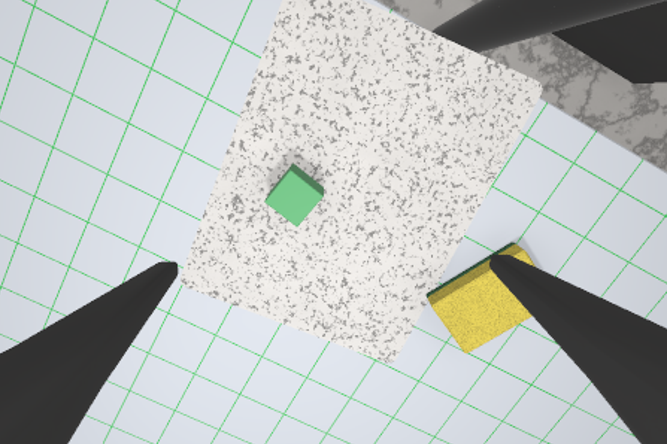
Input: If the end effector should aim straight at the sponge at (x=479, y=303), what in-plane move is needed? No need to be exact.
Output: 17cm right, then 17cm down
Input: How far off are the gripper fingertips from the block at (x=294, y=195)? No need to be exact.
Output: 25cm
Input: Do you need to move left to be aligned with pixel (x=367, y=20)?
Output: No
Input: What's the lateral misalignment of pixel (x=478, y=313) relative to the jaws? No need to be exact.
Output: 17cm right
